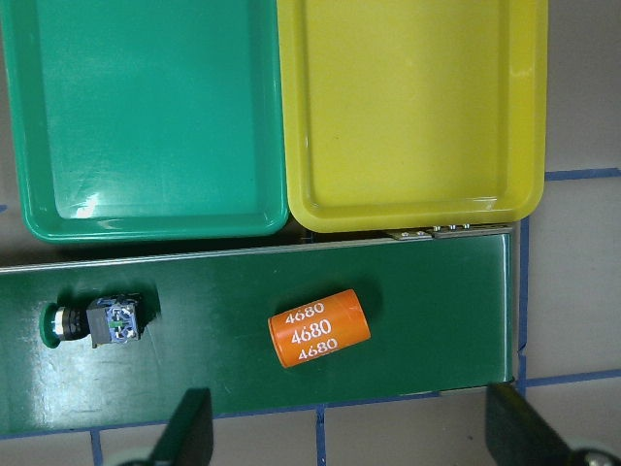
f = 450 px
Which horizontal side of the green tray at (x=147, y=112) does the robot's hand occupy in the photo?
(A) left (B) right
B
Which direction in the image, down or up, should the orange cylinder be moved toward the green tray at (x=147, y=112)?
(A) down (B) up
B
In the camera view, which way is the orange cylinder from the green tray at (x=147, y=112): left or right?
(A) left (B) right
B
